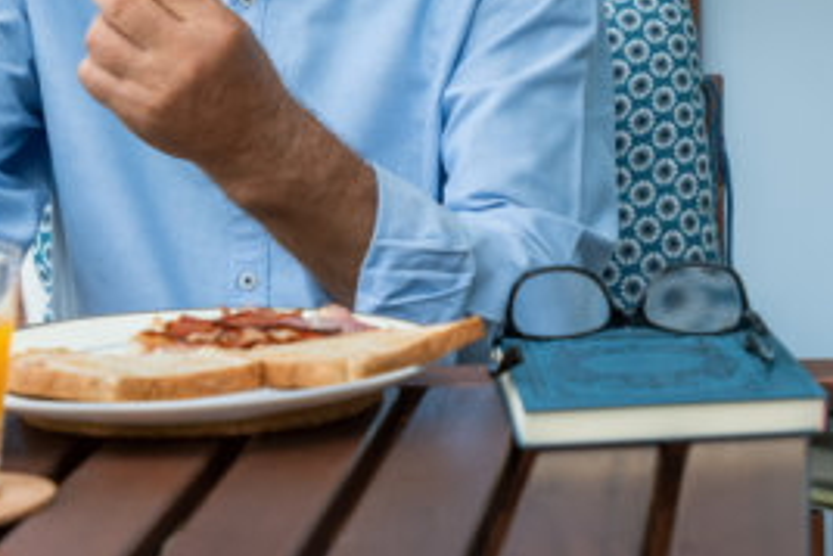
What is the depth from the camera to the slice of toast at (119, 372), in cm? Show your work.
Edges: (9, 375), (262, 375)
True size across the line of sight ≈ 12.4 cm
Size in the image = 262 − 9 = 253 px
Focal length ≈ 2330 px
Distance = focal length × true size / size in the image = 2330 × 12.4 / 253 = 114.2 cm
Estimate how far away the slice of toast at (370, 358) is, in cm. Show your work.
Edges: (259, 369), (486, 329)
True size across the line of sight ≈ 11.5 cm
Size in the image = √((486 − 259)² + (369 − 329)²) = 230 px
Distance = focal length × true size / size in the image = 2330 × 11.5 / 230 = 116.5 cm
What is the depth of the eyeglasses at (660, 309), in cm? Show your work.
Edges: (497, 346), (771, 335)
True size across the line of sight ≈ 14.3 cm
Size in the image = √((771 − 497)² + (346 − 335)²) = 274 px
Distance = focal length × true size / size in the image = 2330 × 14.3 / 274 = 121.6 cm
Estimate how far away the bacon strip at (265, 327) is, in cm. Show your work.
Edges: (142, 329), (368, 328)
True size across the line of sight ≈ 11.9 cm
Size in the image = √((368 − 142)² + (329 − 328)²) = 226 px
Distance = focal length × true size / size in the image = 2330 × 11.9 / 226 = 122.7 cm
